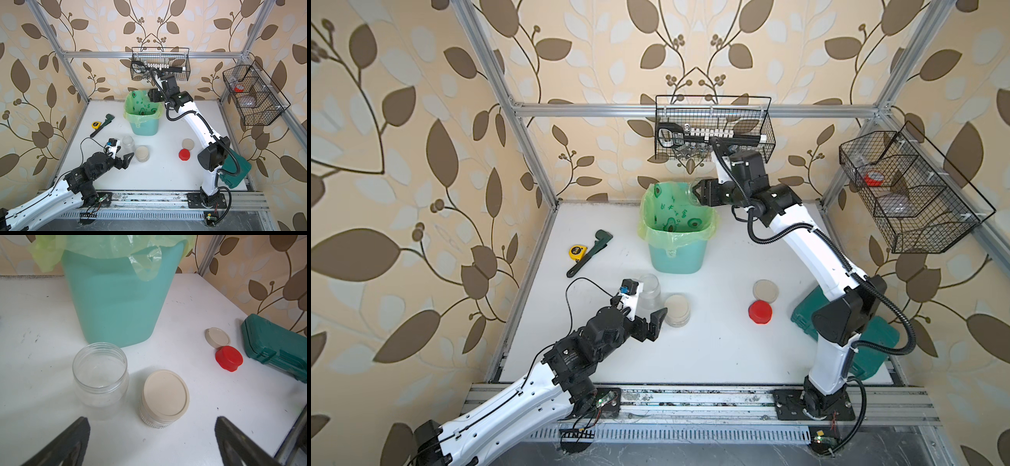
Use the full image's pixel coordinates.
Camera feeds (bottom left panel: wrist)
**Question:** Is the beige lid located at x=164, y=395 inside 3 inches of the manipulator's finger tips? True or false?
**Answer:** False.

